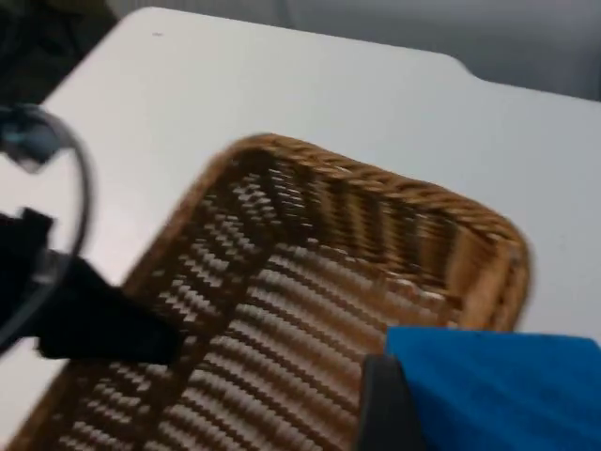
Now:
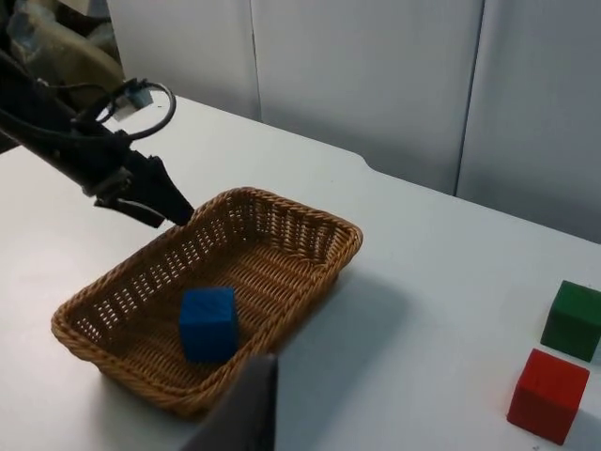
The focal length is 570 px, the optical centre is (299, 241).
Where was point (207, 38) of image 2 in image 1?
out of view
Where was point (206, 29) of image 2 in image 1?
out of view
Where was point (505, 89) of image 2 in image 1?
out of view
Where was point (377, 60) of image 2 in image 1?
out of view
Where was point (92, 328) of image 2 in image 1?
out of view
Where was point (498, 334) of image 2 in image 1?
out of view
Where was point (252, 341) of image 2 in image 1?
out of view
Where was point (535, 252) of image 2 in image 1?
out of view
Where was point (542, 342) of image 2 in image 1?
out of view
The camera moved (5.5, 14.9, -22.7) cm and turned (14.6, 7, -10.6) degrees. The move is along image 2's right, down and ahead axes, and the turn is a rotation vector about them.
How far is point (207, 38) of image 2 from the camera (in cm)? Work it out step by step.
In image 1: out of view, so can't triangulate
Depth by eye ≈ 107.2 cm
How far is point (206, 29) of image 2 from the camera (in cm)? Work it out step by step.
In image 1: out of view, so can't triangulate
Depth by eye ≈ 105.9 cm
